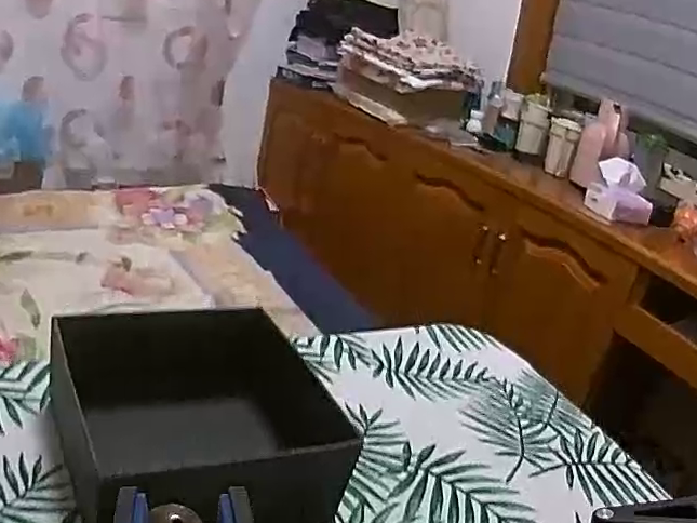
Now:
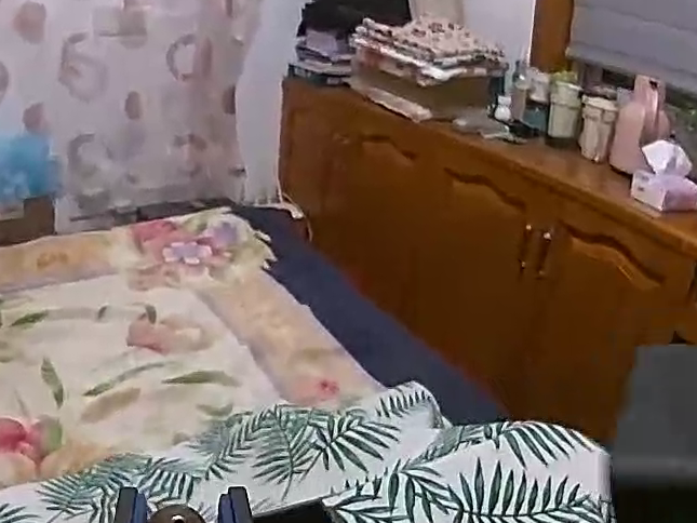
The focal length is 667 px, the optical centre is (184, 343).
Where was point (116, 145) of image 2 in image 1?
[106, 123]
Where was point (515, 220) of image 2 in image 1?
[474, 221]
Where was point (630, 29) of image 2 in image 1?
[604, 60]
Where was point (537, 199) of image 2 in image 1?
[496, 203]
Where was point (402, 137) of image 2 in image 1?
[376, 140]
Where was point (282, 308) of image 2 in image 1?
[247, 271]
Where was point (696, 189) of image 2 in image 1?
[647, 206]
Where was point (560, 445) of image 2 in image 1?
[473, 341]
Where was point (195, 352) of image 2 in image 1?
[163, 297]
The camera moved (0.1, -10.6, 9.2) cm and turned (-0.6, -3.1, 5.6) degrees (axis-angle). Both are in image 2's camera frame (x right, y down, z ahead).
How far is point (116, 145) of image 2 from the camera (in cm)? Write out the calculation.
Same point in image 1: (106, 123)
Lens distortion: too large to triangulate
Estimated depth ~ 203.1 cm
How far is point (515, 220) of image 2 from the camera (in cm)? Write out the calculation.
Same point in image 1: (474, 221)
Lens distortion: too large to triangulate
Estimated depth ~ 137.4 cm
